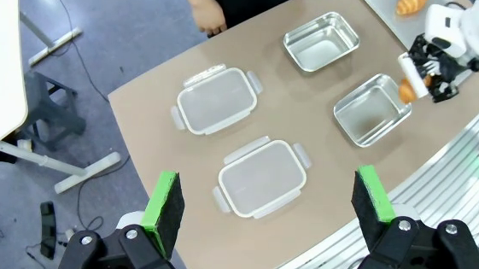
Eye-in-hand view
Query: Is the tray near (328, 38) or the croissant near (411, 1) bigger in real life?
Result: The tray.
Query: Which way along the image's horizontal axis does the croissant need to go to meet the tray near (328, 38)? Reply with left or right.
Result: Left.
